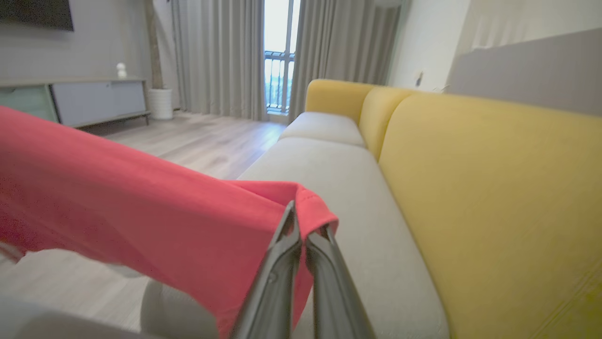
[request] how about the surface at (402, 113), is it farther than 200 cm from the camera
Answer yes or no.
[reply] no
